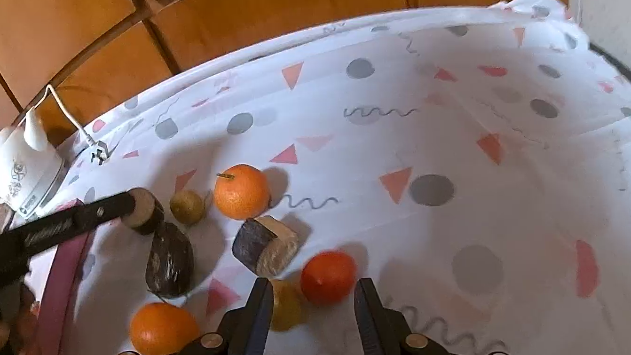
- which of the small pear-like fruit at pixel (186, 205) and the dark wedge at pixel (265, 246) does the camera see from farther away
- It's the small pear-like fruit.
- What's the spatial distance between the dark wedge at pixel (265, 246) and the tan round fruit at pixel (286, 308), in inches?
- approx 1.3 inches
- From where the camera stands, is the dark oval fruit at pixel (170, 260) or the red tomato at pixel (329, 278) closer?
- The red tomato is closer.
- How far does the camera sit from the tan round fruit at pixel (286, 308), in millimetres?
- Looks like 137 millimetres.
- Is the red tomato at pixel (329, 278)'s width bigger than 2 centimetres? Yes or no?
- yes
